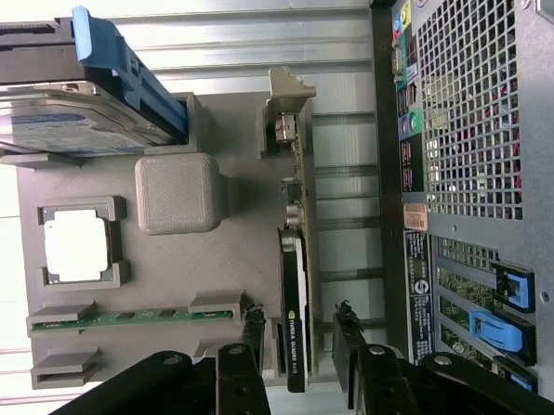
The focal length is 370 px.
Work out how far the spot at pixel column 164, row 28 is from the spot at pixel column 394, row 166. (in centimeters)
20.0 cm
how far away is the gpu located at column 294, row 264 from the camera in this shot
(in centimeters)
19.7 cm
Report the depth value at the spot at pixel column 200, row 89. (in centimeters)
27.7 cm
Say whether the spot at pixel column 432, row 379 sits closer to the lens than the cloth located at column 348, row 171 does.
This photo doesn't show any cloth.
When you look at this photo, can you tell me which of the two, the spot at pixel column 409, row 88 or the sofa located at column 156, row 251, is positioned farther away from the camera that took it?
I don't see the sofa anywhere in the frame.
